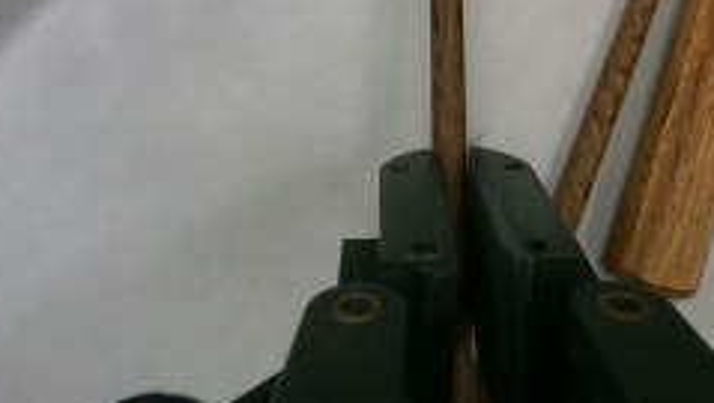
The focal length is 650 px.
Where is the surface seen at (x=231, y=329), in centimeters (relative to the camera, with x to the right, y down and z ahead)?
(-2.2, 2.2, 11.6)

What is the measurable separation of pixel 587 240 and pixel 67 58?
10.1cm

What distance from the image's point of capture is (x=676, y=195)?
109mm

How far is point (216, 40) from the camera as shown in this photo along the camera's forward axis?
0.121 metres

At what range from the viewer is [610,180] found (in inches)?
4.76

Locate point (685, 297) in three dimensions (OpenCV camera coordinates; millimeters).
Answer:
(58, 17, 113)

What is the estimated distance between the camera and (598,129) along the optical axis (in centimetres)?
12.1

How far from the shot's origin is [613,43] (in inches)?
4.85

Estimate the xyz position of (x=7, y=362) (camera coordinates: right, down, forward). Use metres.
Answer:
(-0.059, 0.027, 0.115)

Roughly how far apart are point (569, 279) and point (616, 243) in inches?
1.96

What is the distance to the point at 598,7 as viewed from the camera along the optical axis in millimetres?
124

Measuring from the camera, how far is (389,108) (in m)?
0.121

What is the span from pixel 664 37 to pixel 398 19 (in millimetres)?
53

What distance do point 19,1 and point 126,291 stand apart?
2.23 inches

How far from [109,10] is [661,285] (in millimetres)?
111

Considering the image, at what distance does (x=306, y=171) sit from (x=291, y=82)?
0.017 metres

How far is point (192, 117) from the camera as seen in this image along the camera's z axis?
11.9cm

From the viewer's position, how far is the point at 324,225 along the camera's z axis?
0.389ft
